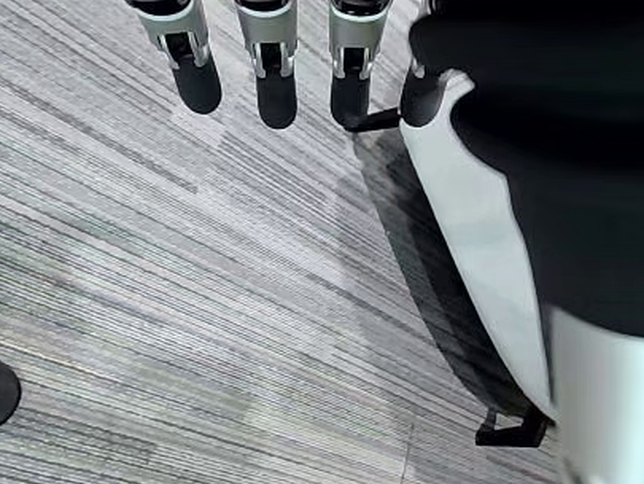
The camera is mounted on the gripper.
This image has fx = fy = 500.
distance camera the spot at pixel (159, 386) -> 22.3 in.
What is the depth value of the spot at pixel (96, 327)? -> 21.0 in.
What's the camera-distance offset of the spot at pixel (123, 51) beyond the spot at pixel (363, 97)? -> 15.4 in.
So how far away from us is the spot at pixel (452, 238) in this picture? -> 27.7 in.
